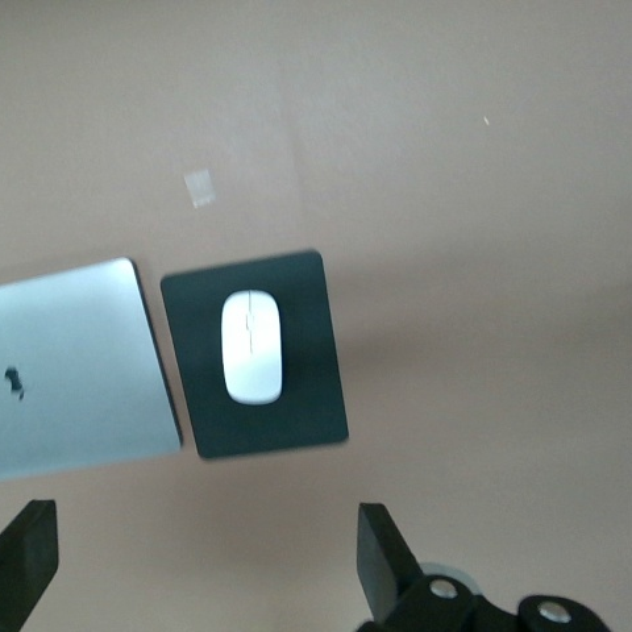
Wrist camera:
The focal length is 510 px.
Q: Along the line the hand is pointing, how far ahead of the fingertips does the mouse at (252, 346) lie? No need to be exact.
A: 34 cm.
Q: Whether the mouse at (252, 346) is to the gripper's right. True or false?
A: True.
